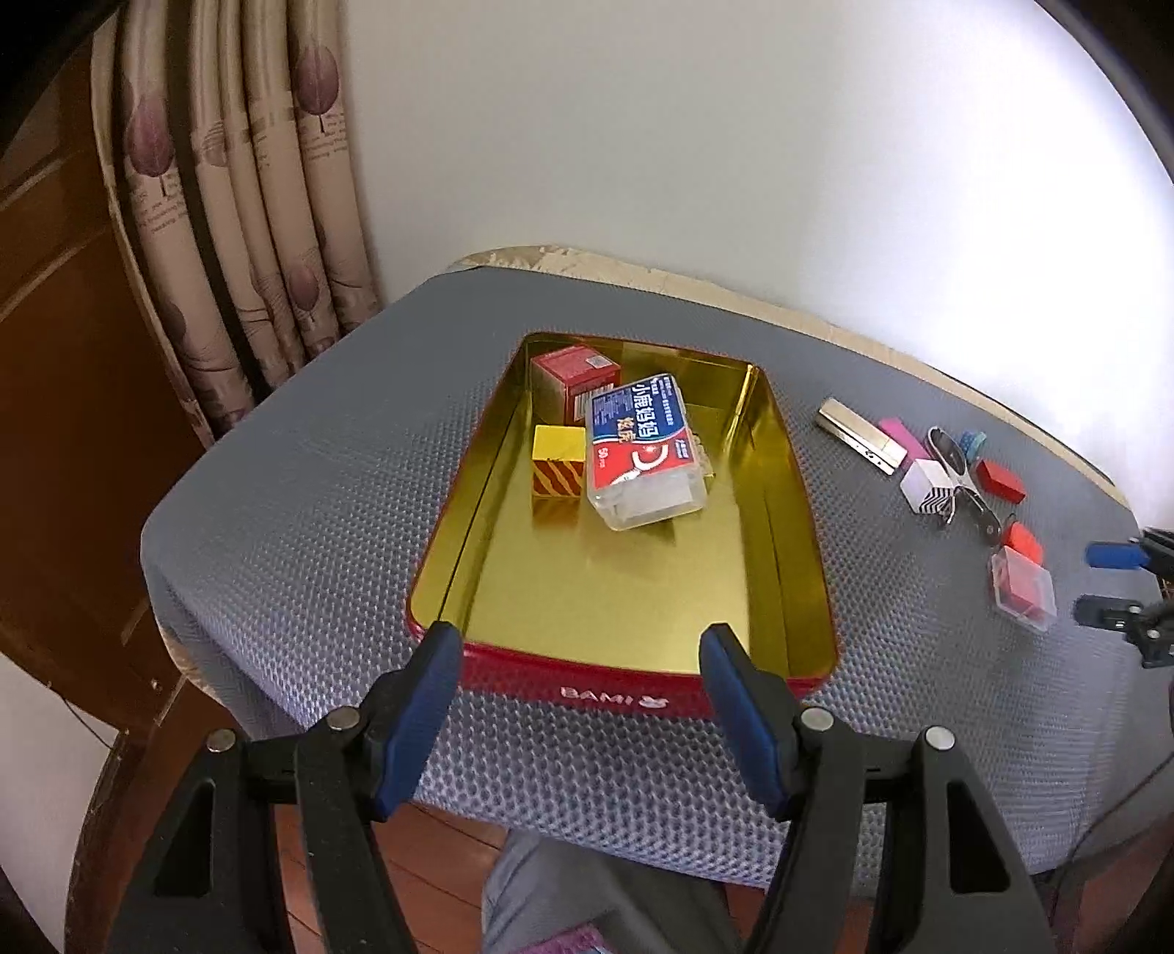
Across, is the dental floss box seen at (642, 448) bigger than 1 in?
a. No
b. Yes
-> b. Yes
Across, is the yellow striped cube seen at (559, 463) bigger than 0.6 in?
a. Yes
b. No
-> a. Yes
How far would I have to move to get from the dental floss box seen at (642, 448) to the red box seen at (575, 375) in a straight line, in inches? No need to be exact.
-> 3 in
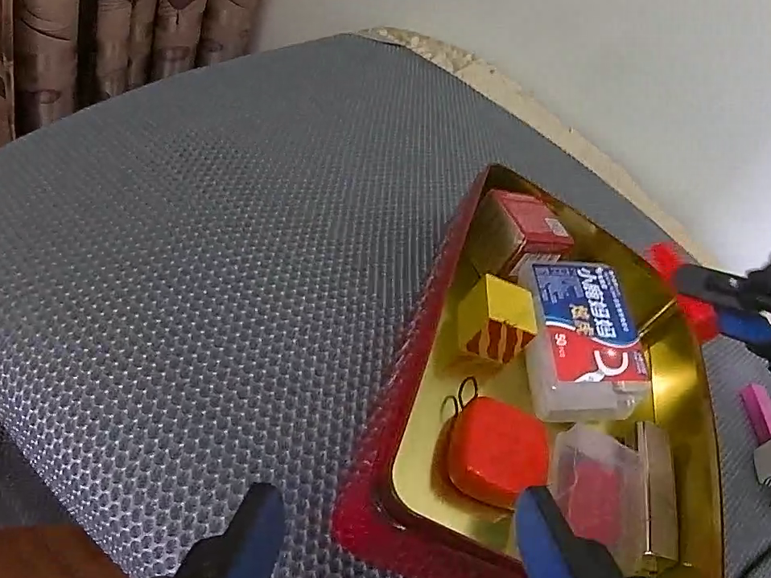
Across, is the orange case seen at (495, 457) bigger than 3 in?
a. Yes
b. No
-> b. No
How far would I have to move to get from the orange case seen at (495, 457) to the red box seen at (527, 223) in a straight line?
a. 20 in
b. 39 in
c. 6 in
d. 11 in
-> c. 6 in
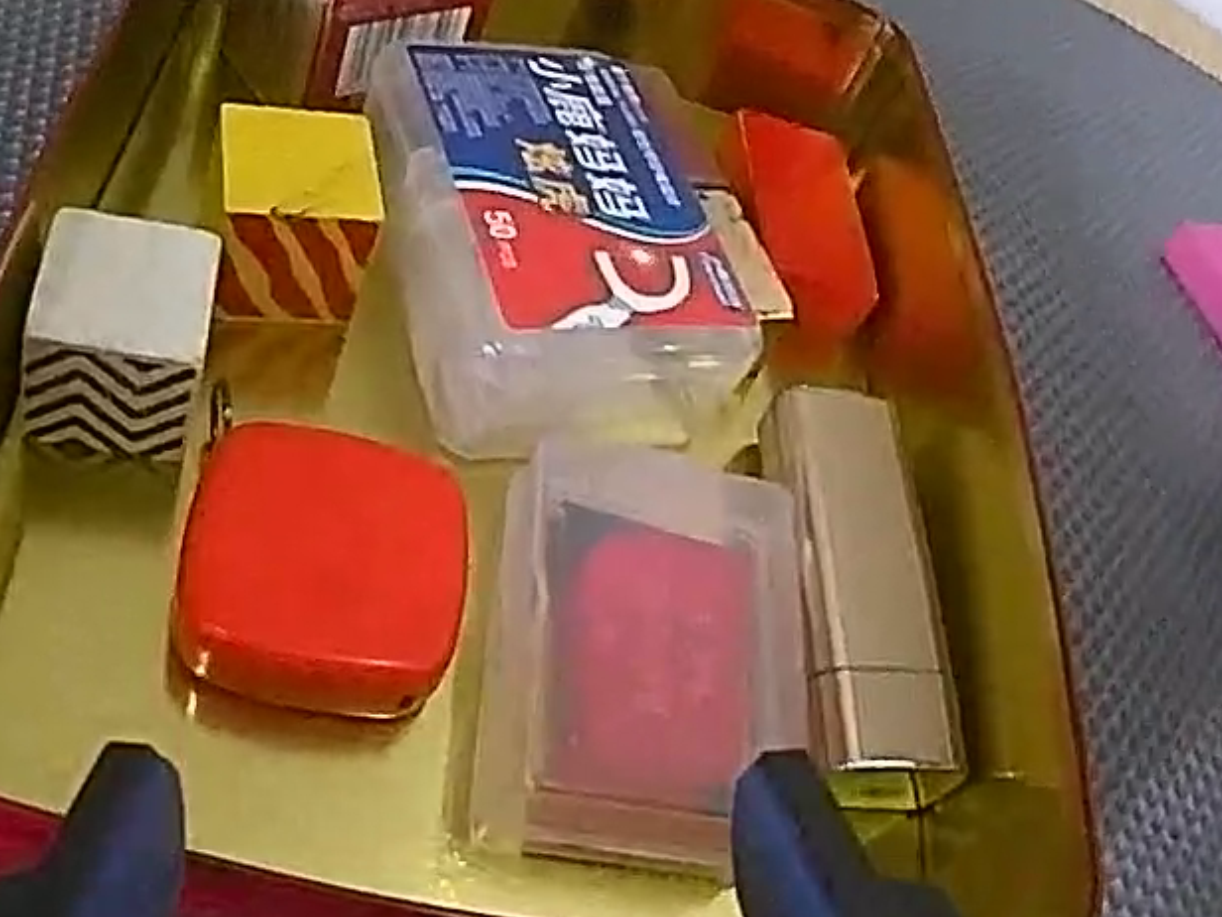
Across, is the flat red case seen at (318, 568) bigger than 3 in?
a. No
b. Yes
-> a. No
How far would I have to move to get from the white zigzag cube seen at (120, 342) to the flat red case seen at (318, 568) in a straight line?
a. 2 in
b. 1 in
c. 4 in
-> a. 2 in
